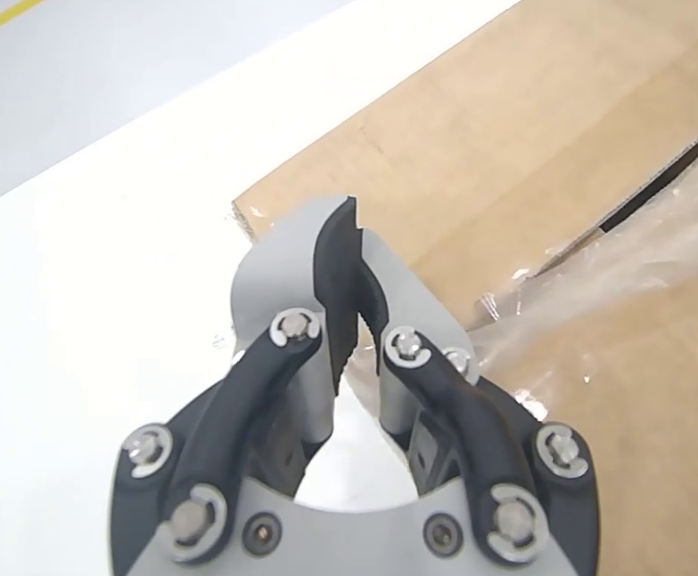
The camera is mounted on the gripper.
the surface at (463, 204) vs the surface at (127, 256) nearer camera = surface at (463, 204)
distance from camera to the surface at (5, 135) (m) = 1.39
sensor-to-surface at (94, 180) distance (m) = 0.44
